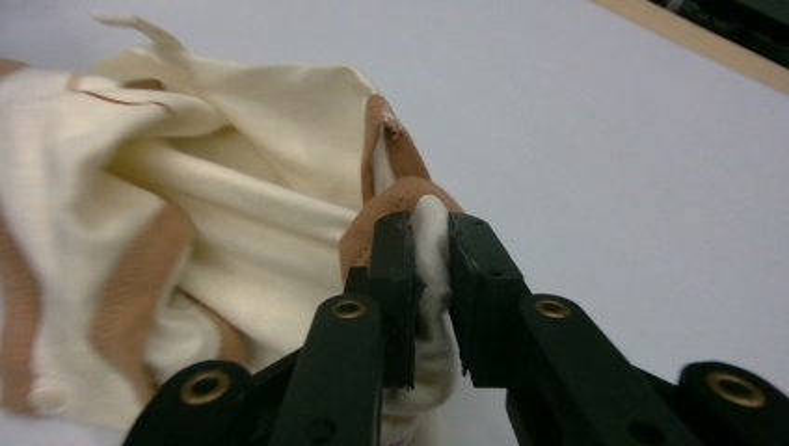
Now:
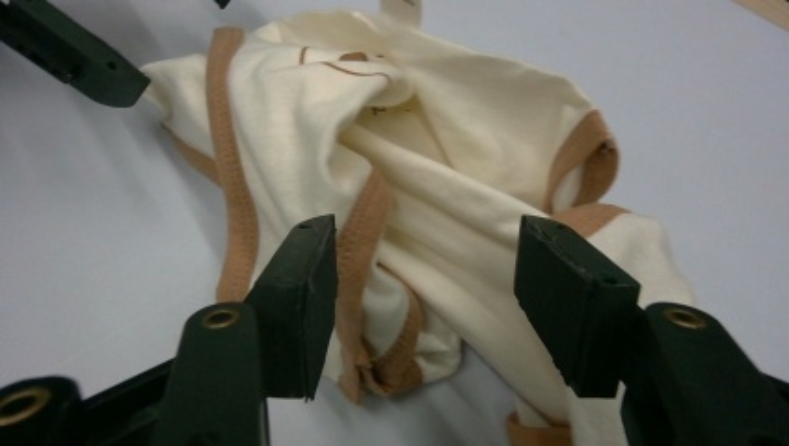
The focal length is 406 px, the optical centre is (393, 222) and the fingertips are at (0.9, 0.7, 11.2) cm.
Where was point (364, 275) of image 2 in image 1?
[144, 327]
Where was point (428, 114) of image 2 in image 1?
[251, 141]
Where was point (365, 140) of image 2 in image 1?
[167, 174]
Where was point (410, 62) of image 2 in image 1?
[209, 88]
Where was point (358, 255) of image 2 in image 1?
[133, 307]
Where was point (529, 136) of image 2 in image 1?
[347, 143]
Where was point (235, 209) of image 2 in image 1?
[5, 264]
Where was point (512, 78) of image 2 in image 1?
[299, 84]
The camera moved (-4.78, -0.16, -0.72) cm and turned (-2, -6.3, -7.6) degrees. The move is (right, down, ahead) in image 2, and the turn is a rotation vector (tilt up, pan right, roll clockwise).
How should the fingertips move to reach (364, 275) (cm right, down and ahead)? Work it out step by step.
Same point in image 1: (144, 327)
Lens distortion: small
With the camera's turn undone = (144, 327) rotated by (2, 6.3, 7.6) degrees = (193, 278)
Disparity in x = 193 − 364 = -171 px
Pixels from centre = 193 − 393 = -200 px
Depth = (focal length × move right − pixels from centre × move ahead) ÷ disparity = (406 × (-4.78) − (-200) × (-0.72)) ÷ (-171) = (-1940.68 − 144) ÷ (-171) = -2084.68 ÷ (-171) = 12.2 cm
Right of the camera = (x − centre x) × depth ÷ focal length = (364 − 393) × 12.2 ÷ 406 = -0.9 cm
Down from the camera = (y − centre y) × depth ÷ focal length = (275 − 222) × 12.2 ÷ 406 = 1.6 cm
From the fingertips = (right, down, depth) − fingertips = (-0.9, 1.6, 12.2) − (0.9, 0.7, 11.2) = (-1.8, 0.9, 1.0) cm
Would closing now pinch that exact spot? maybe
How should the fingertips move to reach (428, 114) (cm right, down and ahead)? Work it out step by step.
Same point in image 1: (251, 141)
Lens distortion: small
With the camera's turn undone = (251, 141) rotated by (2, 6.3, 7.6) degrees = (311, 114)
Disparity in x = 311 − 428 = -117 px
Pixels from centre = 311 − 393 = -82 px
Depth = (focal length × move right − pixels from centre × move ahead) ÷ disparity = (406 × (-4.78) − (-82) × (-0.72)) ÷ (-117) = (-1940.68 − 59.04) ÷ (-117) = -1999.72 ÷ (-117) = 17.1 cm
Right of the camera = (x − centre x) × depth ÷ focal length = (428 − 393) × 17.1 ÷ 406 = 1.5 cm
Down from the camera = (y − centre y) × depth ÷ focal length = (114 − 222) × 17.1 ÷ 406 = -4.5 cm
From the fingertips = (right, down, depth) − fingertips = (1.5, -4.5, 17.1) − (0.9, 0.7, 11.2) = (0.6, -5.2, 5.9) cm
Would closing now pinch that exact spot? no
